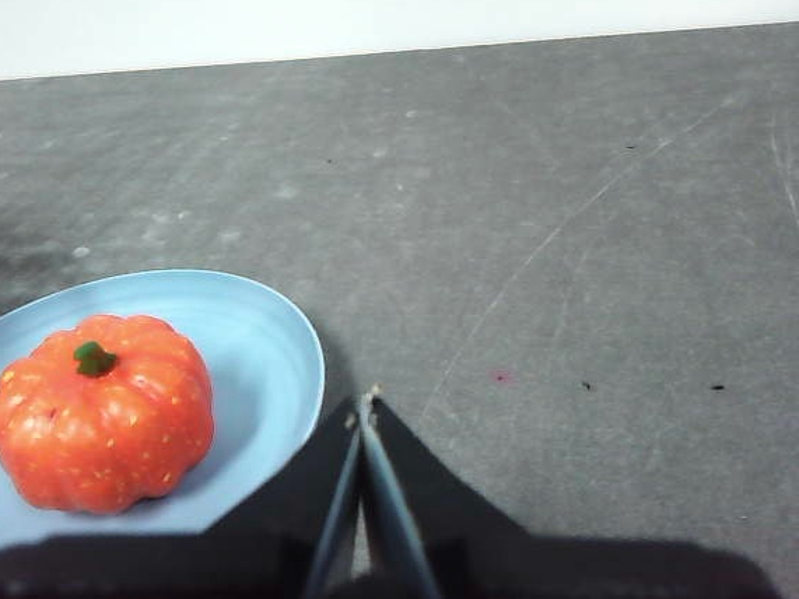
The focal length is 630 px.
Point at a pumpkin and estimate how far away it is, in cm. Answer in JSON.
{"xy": [101, 419], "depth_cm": 22.2}
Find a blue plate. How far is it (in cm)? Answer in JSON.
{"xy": [259, 347], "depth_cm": 31.8}
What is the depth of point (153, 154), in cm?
56.0
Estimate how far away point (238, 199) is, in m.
0.47
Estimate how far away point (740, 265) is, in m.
0.34
